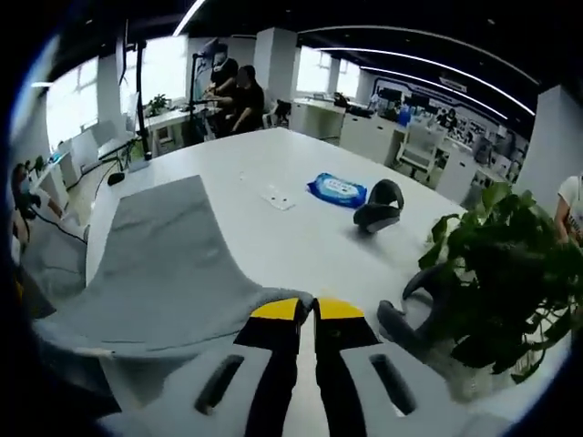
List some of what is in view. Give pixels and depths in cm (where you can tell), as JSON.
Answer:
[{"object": "green plant", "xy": [501, 273]}, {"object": "towel", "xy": [160, 273]}, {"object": "table", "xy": [301, 237], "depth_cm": 43.7}, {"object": "blue wipes pack", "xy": [338, 189], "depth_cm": 57.7}]

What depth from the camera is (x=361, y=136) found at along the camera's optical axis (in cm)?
255.2

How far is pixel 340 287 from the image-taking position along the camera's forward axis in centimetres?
33.8

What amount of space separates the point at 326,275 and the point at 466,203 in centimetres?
342.4

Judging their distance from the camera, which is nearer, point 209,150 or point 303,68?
point 209,150

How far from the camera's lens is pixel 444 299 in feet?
0.707

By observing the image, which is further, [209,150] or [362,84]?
[362,84]

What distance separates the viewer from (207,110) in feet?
6.623

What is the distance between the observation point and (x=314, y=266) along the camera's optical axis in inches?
14.77

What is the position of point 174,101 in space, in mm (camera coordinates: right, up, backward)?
(-3032, 2631, -3245)

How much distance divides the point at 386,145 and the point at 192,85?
2.536 m

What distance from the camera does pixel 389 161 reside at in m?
2.571

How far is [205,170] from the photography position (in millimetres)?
655

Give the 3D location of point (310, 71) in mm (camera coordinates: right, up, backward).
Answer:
(241, 4269, -4690)

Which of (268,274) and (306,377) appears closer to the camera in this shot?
(306,377)

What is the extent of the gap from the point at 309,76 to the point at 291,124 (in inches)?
108.18

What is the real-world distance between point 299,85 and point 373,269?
5.795m

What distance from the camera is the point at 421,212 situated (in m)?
0.575
